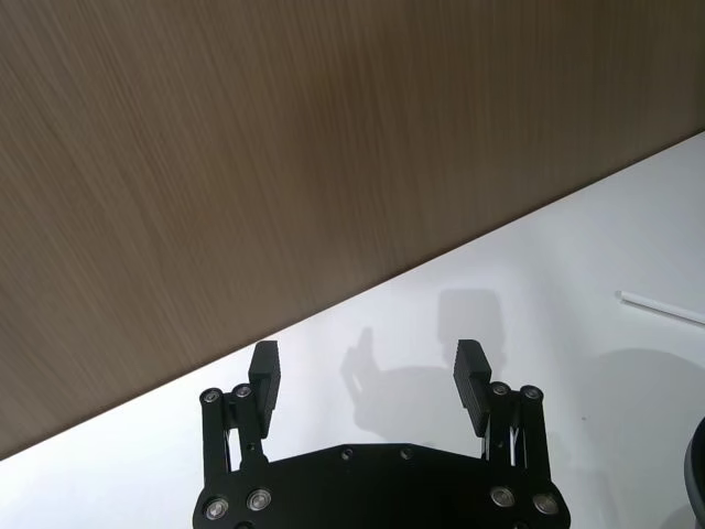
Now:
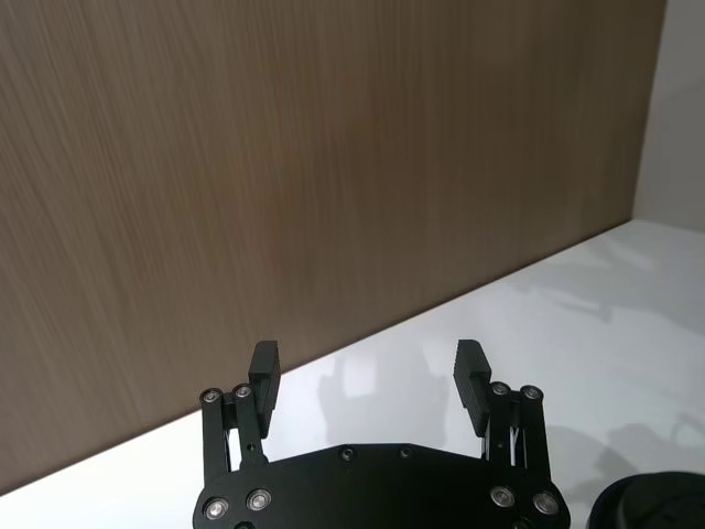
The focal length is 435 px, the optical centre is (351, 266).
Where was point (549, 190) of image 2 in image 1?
[628, 90]
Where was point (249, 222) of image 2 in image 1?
[279, 144]
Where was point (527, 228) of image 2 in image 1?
[600, 139]
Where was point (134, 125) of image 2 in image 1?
[141, 38]
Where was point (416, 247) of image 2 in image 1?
[470, 166]
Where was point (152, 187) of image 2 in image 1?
[170, 110]
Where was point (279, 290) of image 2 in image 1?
[318, 219]
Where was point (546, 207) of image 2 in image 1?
[625, 112]
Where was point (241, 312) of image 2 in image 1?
[280, 244]
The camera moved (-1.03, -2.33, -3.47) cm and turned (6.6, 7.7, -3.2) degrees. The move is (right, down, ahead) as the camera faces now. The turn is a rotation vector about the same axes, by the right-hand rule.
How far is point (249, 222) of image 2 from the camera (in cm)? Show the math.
Match in image 1: (279, 144)
Lens distortion: small
Without the rotation = (279, 144) rotated by (-6.6, -7.7, 3.2) degrees = (226, 188)
Shift in y = 188 - 222 = -34 px
Pixels from centre = 188 - 266 = -78 px
Depth = (focal length * move down - pixels from centre * move ahead) / shift = (435 * (-2.33) - (-78) * (-3.47)) / (-34) = (-1013.55 - 270.66) / (-34) = -1284.21 / (-34) = 37.8 cm
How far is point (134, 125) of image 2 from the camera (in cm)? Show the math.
Match in image 1: (141, 38)
Lens distortion: small
Without the rotation = (141, 38) rotated by (-6.6, -7.7, 3.2) degrees = (90, 72)
Shift in y = 72 - 125 = -53 px
Pixels from centre = 72 - 266 = -194 px
Depth = (focal length * move down - pixels from centre * move ahead) / shift = (435 * (-2.33) - (-194) * (-3.47)) / (-53) = (-1013.55 - 673.18) / (-53) = -1686.73 / (-53) = 31.8 cm
